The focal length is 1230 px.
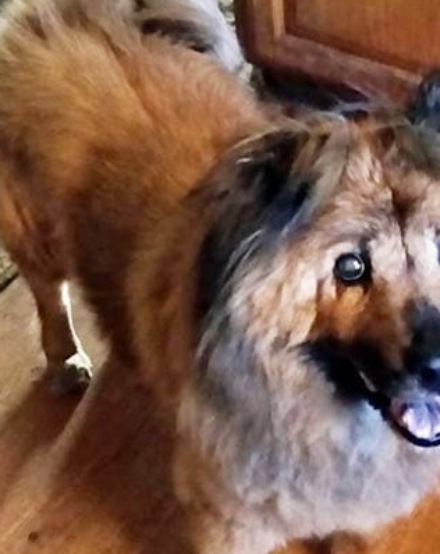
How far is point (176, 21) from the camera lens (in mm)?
1609

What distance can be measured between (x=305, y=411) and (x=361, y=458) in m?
0.11

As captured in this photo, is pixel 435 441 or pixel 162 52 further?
pixel 162 52

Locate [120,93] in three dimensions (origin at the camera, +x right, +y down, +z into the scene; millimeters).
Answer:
(-121, -222, 1515)

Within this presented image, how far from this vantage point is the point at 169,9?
5.24 feet

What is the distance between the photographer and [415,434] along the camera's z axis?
4.11 ft

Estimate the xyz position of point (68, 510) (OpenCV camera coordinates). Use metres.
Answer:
(-0.22, 0.34, 1.78)

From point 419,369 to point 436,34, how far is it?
40.4 inches

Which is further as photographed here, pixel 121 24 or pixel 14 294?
pixel 14 294

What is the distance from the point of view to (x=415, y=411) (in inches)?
49.1

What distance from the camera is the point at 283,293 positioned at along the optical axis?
1144 millimetres

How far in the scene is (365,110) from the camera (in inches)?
46.9

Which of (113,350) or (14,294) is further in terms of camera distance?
(14,294)

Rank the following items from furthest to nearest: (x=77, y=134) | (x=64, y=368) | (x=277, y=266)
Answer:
(x=64, y=368) → (x=77, y=134) → (x=277, y=266)

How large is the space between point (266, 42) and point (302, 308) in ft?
3.81

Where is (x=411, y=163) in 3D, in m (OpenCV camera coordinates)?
(0.18, -0.11, 1.14)

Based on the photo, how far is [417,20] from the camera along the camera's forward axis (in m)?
2.03

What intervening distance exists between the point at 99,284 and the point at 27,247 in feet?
0.66

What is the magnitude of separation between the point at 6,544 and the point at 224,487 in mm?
510

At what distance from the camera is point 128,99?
1.51 metres

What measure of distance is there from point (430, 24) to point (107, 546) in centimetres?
98

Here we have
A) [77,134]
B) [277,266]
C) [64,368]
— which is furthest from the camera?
[64,368]

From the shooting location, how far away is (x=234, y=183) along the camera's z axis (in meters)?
1.14
